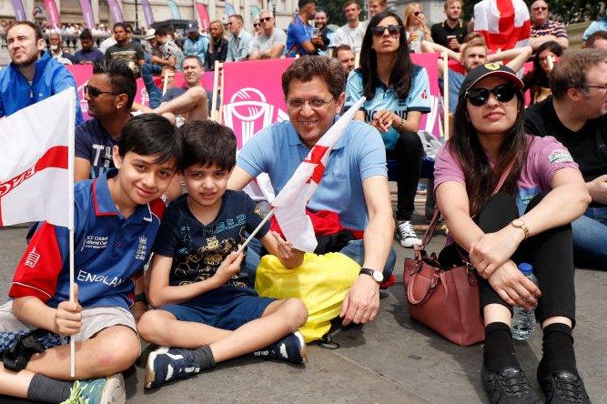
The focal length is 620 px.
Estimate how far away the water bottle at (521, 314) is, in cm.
271.9
